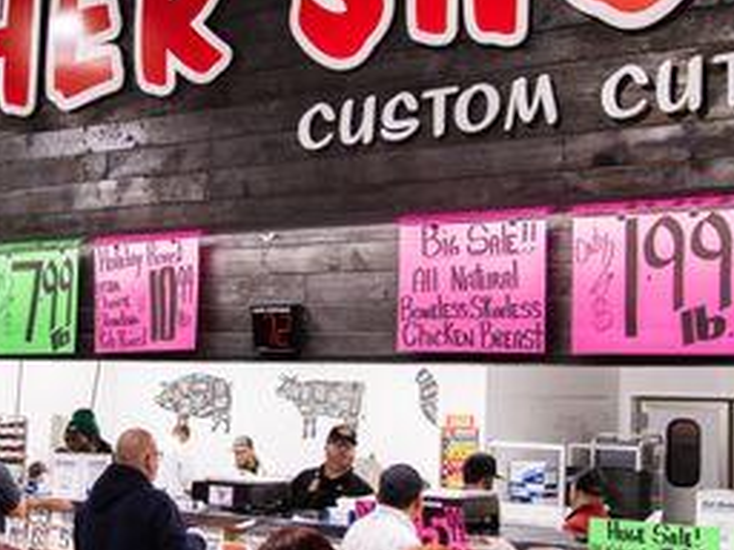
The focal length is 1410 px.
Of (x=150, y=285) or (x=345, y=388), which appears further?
(x=345, y=388)

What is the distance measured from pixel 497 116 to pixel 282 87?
1192mm

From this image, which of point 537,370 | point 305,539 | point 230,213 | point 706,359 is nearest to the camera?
point 305,539

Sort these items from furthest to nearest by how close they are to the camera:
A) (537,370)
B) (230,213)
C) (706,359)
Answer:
(537,370) → (230,213) → (706,359)

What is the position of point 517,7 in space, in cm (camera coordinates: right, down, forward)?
(64, -115, 614)

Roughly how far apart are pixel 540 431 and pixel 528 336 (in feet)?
27.0

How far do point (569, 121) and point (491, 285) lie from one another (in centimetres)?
83

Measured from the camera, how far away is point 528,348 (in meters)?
6.21

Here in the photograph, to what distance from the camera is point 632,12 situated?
5.87 meters

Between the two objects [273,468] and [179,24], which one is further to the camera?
[273,468]

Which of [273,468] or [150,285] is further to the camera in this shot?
[273,468]

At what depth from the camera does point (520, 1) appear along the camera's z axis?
614 cm

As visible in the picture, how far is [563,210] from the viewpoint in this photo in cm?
610

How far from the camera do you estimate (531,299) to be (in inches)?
246

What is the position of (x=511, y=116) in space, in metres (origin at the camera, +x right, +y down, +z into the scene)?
(0.61, -0.68, 6.14)

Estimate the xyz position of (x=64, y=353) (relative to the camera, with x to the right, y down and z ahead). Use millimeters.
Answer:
(-1697, 444, 7770)

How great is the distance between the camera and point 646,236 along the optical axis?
605 cm

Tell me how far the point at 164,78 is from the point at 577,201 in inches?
94.5

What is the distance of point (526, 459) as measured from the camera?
13.4 m

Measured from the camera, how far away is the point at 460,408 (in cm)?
1363

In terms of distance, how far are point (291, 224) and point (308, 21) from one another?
0.98 meters

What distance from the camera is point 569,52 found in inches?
238

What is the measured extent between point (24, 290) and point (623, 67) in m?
3.77
